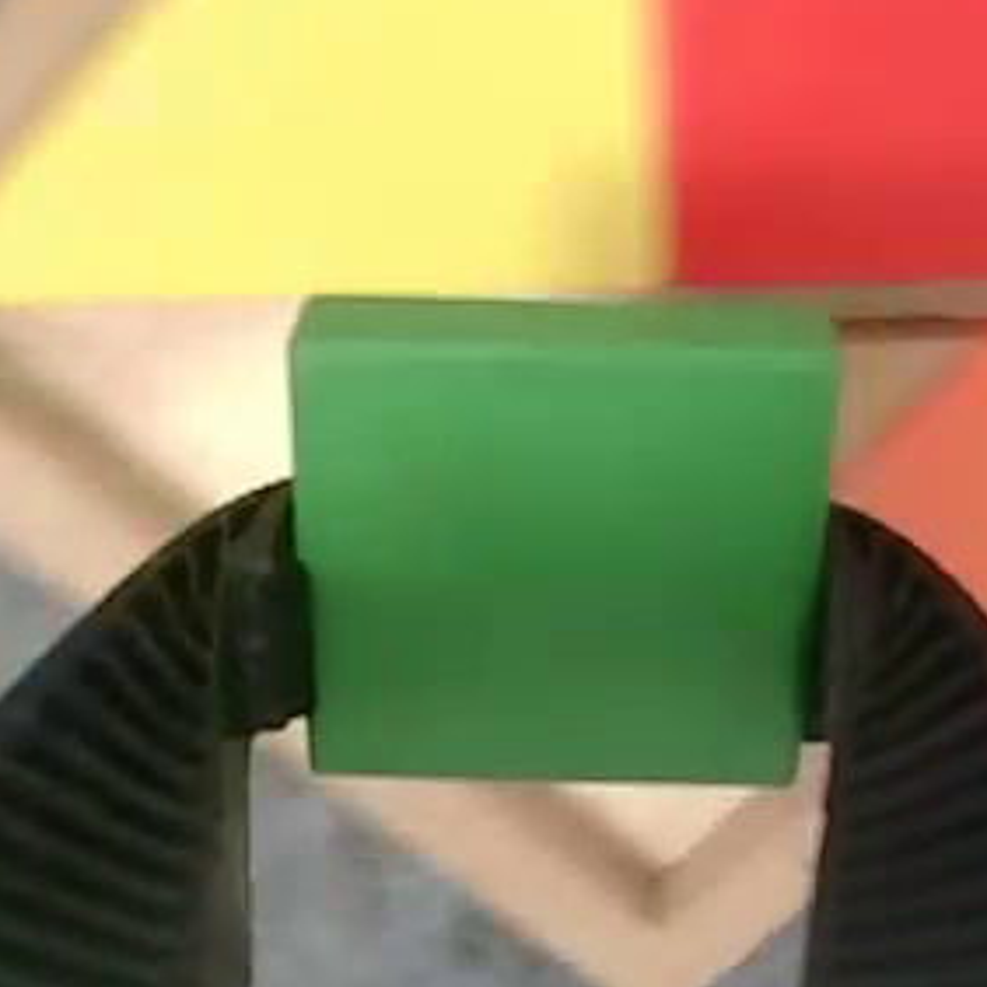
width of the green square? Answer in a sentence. The span of the green square from edge to edge is 38 mm.
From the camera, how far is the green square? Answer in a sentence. The green square is at a depth of 115 mm.
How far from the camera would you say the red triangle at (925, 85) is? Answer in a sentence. The distance from the camera to the red triangle at (925, 85) comes out to 149 mm.
